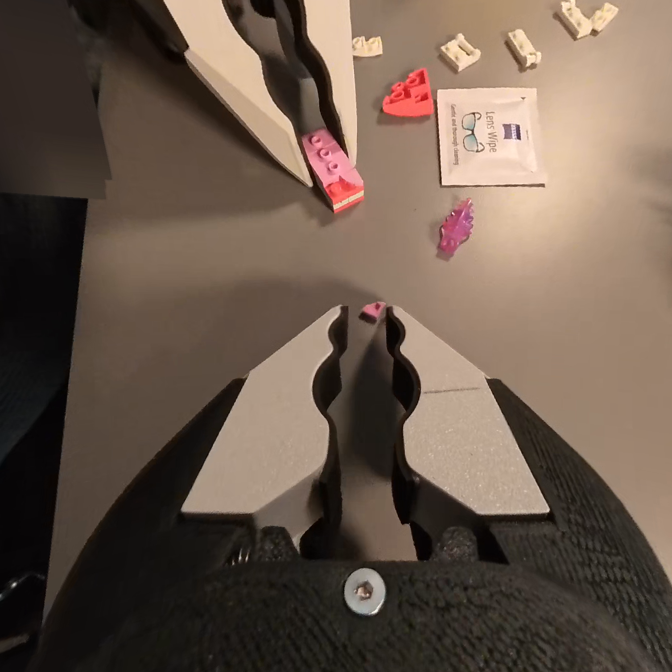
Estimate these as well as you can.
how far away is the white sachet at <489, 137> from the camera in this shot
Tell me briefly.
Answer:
Roughly 0.172 m.
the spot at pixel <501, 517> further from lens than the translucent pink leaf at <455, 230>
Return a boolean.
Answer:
false
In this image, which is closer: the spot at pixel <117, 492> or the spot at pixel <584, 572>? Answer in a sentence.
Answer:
That would be the spot at pixel <584, 572>.
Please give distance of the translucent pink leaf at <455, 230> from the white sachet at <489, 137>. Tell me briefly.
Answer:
approx 0.057 m
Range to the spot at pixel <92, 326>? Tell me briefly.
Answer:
Around 0.169 m.
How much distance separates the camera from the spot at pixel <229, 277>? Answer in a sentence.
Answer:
That's 0.169 m.
